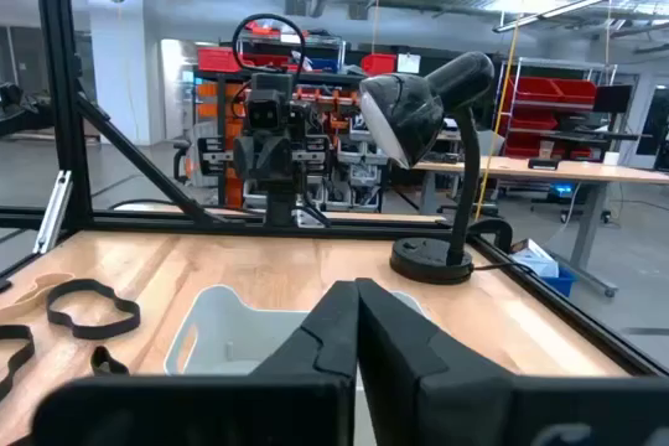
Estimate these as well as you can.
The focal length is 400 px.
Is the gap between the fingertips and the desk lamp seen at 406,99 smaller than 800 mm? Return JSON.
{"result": true}
